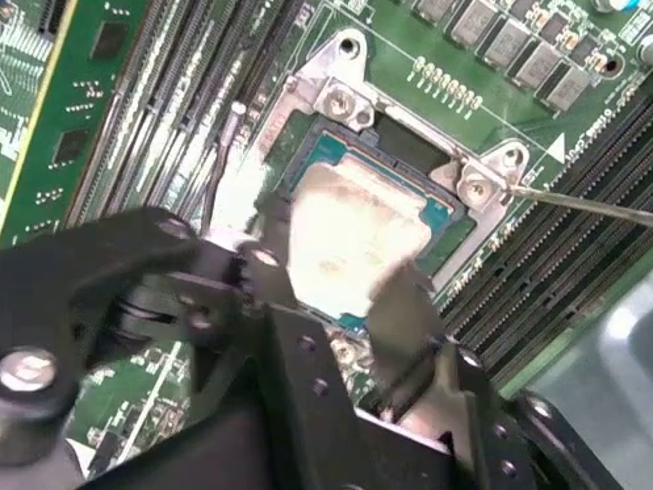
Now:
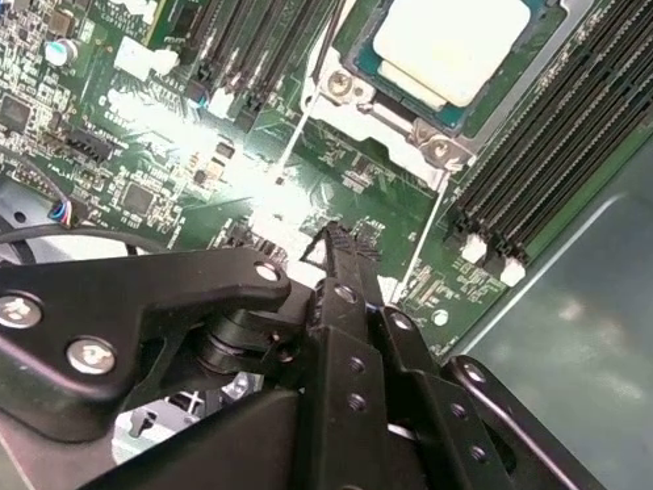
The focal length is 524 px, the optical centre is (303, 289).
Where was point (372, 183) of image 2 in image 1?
hidden
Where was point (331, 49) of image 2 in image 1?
hidden
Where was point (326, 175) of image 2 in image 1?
hidden
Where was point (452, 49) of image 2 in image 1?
[347, 262]
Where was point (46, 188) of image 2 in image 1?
out of view
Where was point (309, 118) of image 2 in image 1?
hidden
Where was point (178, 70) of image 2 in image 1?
hidden
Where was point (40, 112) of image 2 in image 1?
out of view
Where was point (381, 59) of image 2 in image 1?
hidden
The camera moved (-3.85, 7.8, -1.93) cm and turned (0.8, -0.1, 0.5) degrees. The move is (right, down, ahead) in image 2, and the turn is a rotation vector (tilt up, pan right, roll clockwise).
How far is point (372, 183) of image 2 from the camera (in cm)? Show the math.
Match in image 1: hidden, so can't triangulate
Depth by eye ~ 21.7 cm
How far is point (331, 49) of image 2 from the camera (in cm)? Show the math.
Match in image 1: hidden, so can't triangulate
Depth by eye ~ 19.0 cm
